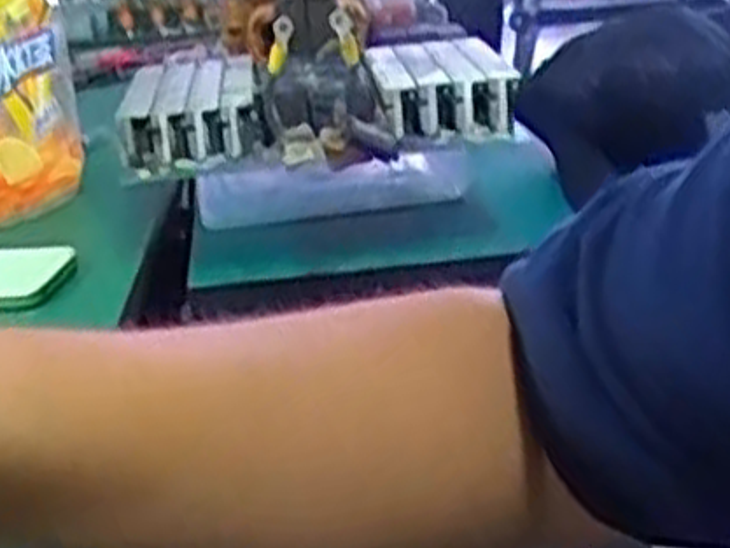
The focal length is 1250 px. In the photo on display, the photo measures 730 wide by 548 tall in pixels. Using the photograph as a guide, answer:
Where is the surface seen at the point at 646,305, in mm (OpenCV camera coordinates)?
(76, 9, 346)

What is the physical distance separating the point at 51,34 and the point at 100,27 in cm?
90.0

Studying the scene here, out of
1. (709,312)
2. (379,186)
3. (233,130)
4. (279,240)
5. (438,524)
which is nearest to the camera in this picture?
(709,312)

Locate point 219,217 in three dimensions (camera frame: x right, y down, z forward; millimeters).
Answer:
(-88, -34, 750)

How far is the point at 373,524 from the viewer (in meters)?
0.356

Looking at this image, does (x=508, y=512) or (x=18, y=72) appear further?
(x=18, y=72)

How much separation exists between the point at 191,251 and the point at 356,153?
18.7cm

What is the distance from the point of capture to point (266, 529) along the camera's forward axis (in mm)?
334

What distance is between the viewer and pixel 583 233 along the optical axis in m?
0.375

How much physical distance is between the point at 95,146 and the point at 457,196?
0.283 m

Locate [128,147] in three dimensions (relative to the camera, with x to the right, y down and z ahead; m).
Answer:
(-0.119, -0.064, 0.625)

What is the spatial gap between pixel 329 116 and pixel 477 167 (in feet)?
0.639

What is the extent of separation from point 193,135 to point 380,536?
32.2cm

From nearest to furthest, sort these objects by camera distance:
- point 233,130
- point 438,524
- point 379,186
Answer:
point 438,524
point 233,130
point 379,186

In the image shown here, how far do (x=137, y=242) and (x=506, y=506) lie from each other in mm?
359

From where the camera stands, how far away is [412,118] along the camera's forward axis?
0.643 m

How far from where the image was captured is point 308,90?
2.172 feet

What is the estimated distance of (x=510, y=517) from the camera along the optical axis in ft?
1.289

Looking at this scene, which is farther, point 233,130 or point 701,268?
point 233,130

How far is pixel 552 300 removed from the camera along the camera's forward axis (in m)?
0.369

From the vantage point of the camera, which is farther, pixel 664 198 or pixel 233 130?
pixel 233 130

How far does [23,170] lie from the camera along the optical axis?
2.420 ft

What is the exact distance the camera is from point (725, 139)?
0.356 metres
